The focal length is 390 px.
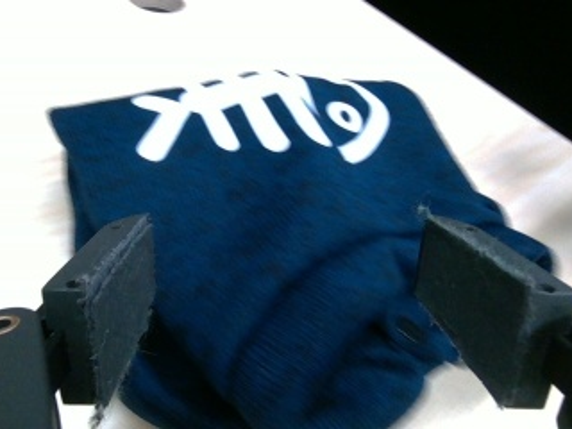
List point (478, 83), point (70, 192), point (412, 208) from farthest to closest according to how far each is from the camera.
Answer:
point (478, 83), point (412, 208), point (70, 192)

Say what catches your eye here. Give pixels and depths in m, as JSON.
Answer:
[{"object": "cloth", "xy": [294, 242], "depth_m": 0.130}]

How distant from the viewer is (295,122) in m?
0.17

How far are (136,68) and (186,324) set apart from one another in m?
0.21

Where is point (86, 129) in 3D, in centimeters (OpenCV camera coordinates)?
(-7.7, -3.3, 14.3)

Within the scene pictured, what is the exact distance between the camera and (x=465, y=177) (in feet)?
0.73

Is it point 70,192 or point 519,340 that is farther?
point 70,192

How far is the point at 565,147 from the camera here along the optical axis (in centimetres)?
35.9

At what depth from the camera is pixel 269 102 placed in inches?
6.85

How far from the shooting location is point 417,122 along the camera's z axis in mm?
234

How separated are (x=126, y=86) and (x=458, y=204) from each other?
21.0 cm

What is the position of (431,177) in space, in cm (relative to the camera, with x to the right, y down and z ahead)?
(7.8, -2.0, 21.7)

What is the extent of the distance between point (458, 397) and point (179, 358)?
125 millimetres

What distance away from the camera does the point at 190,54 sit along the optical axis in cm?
28.9

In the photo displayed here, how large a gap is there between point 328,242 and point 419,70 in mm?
305

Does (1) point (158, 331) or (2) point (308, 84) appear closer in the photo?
(1) point (158, 331)

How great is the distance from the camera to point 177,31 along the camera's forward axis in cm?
30.6

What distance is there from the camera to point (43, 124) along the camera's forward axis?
0.20m
